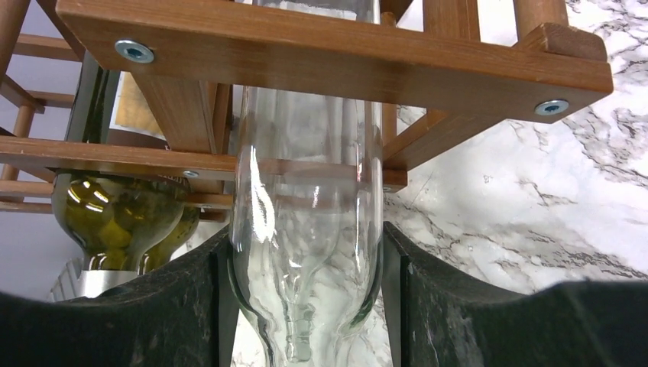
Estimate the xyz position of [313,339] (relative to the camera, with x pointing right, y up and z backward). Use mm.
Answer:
(-4, -53, -114)

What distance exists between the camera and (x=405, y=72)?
76 mm

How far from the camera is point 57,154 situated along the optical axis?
153 mm

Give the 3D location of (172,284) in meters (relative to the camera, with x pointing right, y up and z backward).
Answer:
(-0.036, -0.023, -0.077)

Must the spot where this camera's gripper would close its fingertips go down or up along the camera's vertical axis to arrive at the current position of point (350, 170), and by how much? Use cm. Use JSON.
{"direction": "up", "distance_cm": 2.4}

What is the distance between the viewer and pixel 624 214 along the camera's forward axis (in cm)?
19.3

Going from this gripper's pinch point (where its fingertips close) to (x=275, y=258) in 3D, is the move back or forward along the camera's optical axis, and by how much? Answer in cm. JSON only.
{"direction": "back", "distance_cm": 4.0}

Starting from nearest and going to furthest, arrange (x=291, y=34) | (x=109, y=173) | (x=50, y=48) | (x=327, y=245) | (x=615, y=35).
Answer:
(x=291, y=34) → (x=327, y=245) → (x=109, y=173) → (x=615, y=35) → (x=50, y=48)

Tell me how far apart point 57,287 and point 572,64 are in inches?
29.32

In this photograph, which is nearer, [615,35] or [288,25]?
[288,25]

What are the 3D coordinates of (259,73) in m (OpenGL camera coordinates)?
(-0.016, 0.027, -0.078)

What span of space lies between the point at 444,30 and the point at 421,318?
0.086 m

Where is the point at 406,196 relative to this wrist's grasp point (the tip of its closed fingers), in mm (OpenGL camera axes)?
(70, 10, -118)

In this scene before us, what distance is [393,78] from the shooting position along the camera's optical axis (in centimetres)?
7.9

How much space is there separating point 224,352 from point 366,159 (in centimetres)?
7.9

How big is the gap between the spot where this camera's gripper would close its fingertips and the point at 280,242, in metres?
0.041

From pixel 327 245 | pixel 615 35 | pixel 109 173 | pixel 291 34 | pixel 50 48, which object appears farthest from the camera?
pixel 50 48

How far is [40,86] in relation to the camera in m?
0.401

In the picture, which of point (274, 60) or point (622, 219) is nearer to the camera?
point (274, 60)

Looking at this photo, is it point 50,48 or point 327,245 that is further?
point 50,48

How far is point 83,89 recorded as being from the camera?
0.673 ft

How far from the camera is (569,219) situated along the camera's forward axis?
0.676ft

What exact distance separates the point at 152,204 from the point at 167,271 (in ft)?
0.413

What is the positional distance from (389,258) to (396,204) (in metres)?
0.164

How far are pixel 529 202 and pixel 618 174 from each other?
1.94 inches

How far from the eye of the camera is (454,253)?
23.8 cm

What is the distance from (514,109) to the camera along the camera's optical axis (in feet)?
0.299
